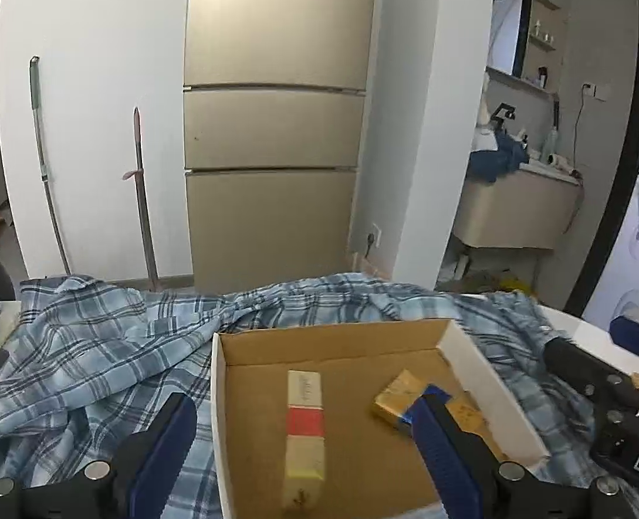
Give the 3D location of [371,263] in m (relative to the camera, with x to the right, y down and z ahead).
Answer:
(0.238, 0.014, 1.636)

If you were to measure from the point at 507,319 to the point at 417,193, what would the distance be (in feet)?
3.245

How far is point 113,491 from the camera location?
0.060m

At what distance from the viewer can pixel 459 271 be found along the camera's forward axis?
2036mm

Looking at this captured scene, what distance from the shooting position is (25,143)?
1.116 m

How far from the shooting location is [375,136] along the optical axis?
1523 mm

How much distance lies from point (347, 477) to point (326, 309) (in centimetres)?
18.1

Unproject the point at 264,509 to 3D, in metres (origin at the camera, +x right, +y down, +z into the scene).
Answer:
(-0.036, 0.166, 0.197)

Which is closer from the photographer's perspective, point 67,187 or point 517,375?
point 517,375

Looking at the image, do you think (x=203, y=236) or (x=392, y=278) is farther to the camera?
(x=392, y=278)

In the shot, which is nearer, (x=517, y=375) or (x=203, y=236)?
(x=517, y=375)

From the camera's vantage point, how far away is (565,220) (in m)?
1.553

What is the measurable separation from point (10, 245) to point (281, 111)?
2284 mm

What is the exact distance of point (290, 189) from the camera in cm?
108.6

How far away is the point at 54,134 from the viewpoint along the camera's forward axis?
3.822ft

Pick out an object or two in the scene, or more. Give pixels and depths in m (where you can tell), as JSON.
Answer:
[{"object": "blue plaid shirt", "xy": [29, 376], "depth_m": 0.226}, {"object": "shallow cardboard box", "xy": [240, 511]}]

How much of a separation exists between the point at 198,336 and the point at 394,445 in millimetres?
205

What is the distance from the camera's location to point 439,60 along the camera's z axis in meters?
1.065
